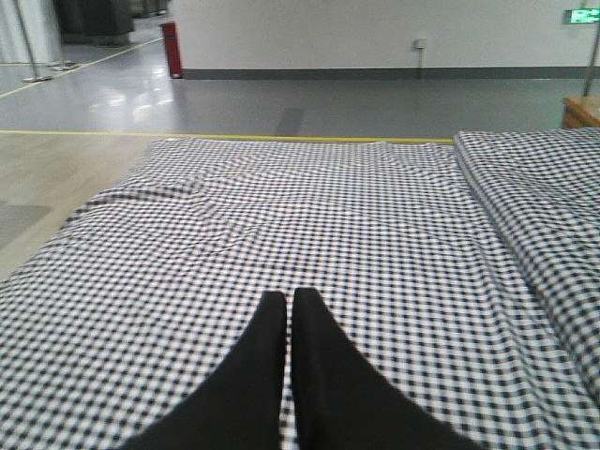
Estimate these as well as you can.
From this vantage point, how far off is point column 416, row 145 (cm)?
Point column 416, row 145 sits about 148.2 centimeters away.

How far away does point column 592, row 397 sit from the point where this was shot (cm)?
The camera is 61.1 centimeters from point column 592, row 397.

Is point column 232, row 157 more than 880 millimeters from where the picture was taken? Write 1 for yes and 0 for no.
1

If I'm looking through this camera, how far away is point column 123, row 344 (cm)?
It's about 72.5 centimeters away.

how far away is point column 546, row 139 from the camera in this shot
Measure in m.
That's 1.276 meters.

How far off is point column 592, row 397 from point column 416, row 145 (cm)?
About 97.9 centimeters apart.

